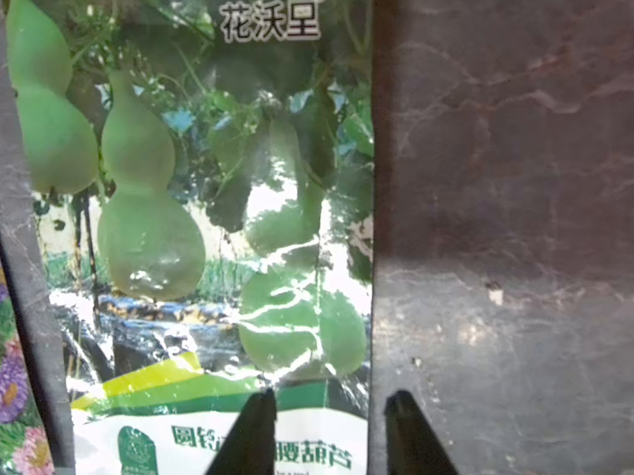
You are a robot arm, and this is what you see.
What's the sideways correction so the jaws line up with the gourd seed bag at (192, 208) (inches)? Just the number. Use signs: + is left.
1.7
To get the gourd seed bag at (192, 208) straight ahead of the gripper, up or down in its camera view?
up
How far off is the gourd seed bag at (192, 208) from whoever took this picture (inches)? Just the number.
5.2
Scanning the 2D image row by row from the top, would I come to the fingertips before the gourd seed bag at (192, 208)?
no
